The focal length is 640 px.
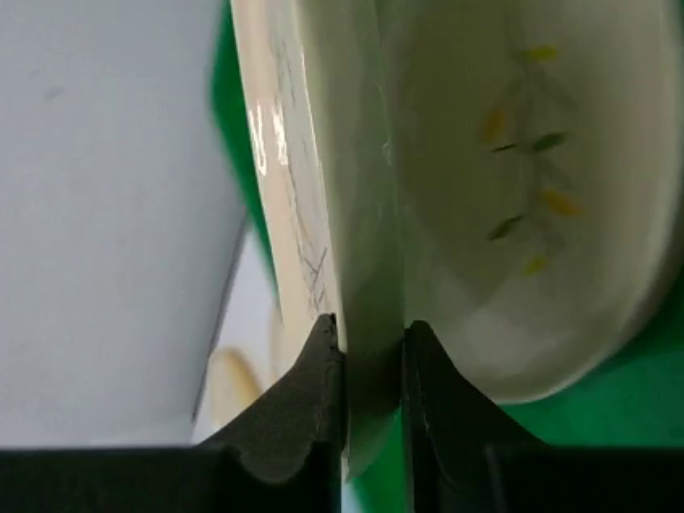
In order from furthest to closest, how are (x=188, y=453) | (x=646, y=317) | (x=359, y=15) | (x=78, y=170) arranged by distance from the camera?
(x=78, y=170)
(x=646, y=317)
(x=359, y=15)
(x=188, y=453)

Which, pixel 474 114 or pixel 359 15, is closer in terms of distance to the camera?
pixel 359 15

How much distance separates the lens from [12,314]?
2.109ft

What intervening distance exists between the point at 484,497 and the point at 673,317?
16.5 cm

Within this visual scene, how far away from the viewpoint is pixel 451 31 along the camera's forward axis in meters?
0.217

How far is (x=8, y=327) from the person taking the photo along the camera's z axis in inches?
26.00

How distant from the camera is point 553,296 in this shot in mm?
196

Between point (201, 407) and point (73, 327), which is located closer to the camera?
point (73, 327)

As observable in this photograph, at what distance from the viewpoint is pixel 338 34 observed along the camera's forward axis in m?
0.107

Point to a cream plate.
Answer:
(298, 86)

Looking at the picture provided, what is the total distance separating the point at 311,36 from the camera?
10.6cm

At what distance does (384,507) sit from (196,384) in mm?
739

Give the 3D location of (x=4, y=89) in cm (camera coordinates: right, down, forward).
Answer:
(-22.1, -11.0, 42.8)

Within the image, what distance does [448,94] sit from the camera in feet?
0.739

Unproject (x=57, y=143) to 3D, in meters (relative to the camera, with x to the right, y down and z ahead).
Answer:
(-0.210, -0.084, 0.483)

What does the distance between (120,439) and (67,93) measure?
719mm

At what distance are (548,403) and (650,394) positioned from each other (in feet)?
0.164

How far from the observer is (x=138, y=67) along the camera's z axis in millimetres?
451
